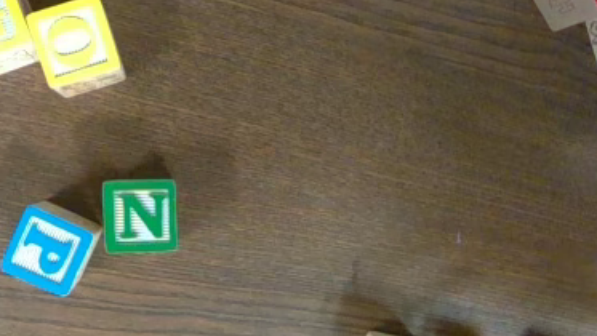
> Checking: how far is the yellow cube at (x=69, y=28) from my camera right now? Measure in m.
approximately 0.206m
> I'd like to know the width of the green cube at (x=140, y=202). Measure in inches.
approximately 1.2in
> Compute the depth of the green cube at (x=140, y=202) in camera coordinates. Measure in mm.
approximately 216mm
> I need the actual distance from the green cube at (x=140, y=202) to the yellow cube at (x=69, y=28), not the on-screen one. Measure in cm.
approximately 7.4cm
